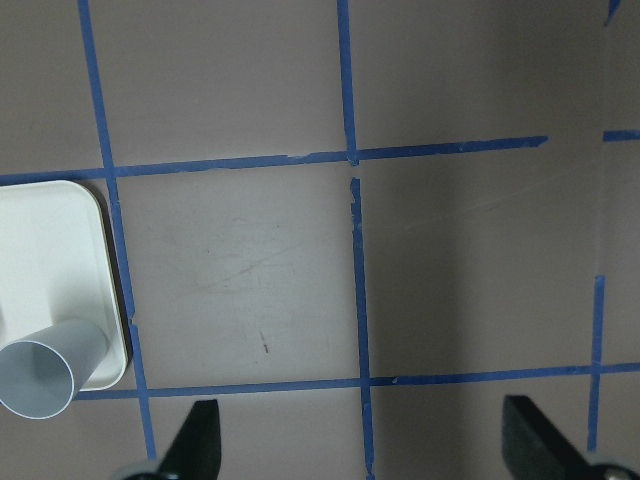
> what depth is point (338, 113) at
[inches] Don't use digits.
seventeen inches
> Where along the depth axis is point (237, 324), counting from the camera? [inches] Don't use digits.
nineteen inches
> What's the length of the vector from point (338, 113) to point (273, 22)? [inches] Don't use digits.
four inches
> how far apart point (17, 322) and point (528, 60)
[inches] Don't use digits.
twenty-three inches
